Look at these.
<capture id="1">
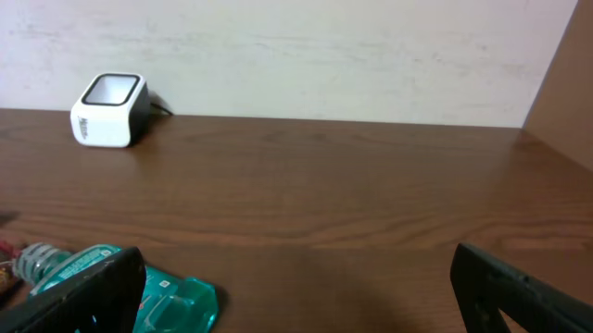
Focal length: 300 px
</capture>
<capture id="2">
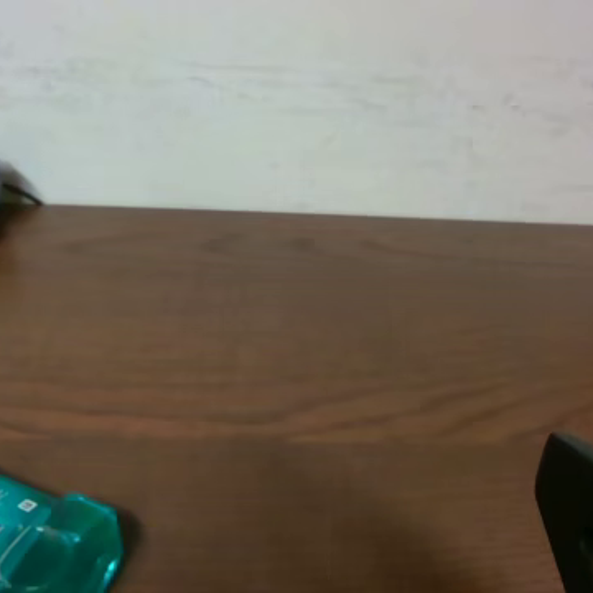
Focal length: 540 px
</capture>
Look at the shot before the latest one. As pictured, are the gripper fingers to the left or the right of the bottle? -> Right
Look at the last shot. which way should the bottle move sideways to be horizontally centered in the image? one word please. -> Right
